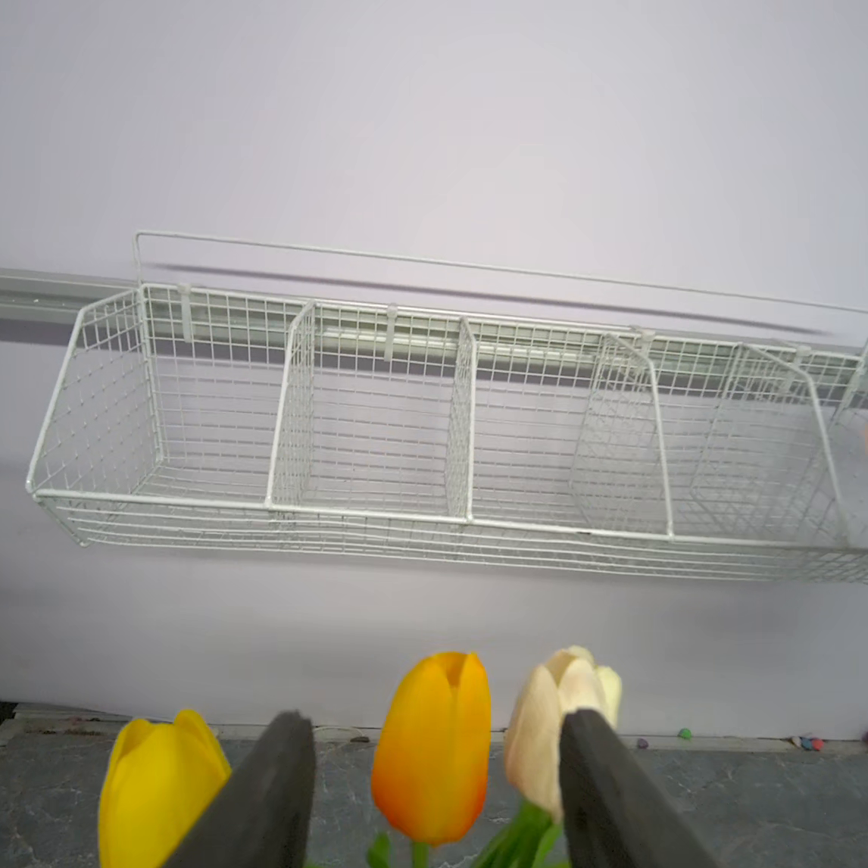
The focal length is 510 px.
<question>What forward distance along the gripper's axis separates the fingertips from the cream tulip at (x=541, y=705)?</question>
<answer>0.043 m</answer>
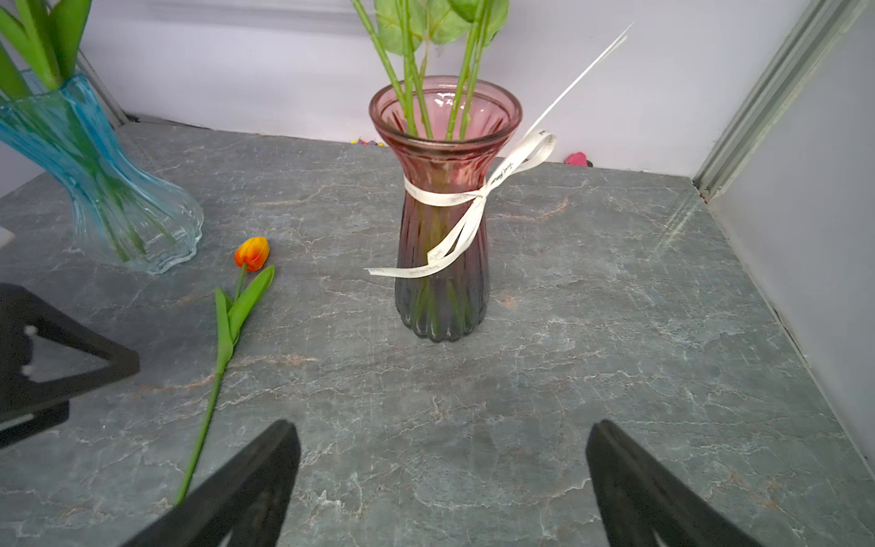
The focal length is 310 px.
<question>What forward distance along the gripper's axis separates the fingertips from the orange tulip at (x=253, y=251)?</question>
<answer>0.289 m</answer>
